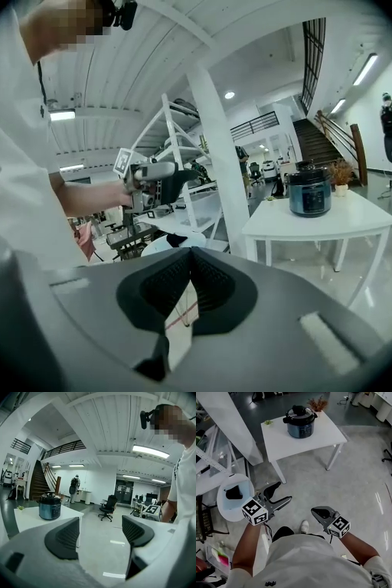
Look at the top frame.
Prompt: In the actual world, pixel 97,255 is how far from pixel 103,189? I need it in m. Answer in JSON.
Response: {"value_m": 2.68}

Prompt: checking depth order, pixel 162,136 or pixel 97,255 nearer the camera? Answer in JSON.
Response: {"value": "pixel 162,136"}

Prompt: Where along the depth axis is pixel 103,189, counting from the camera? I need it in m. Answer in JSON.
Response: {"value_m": 0.26}

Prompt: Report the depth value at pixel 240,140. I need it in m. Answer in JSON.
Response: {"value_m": 6.29}

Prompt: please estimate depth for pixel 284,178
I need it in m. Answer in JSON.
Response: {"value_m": 2.46}

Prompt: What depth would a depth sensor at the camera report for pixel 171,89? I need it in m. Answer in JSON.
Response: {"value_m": 1.46}

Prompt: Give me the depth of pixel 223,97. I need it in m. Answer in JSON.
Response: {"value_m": 5.07}

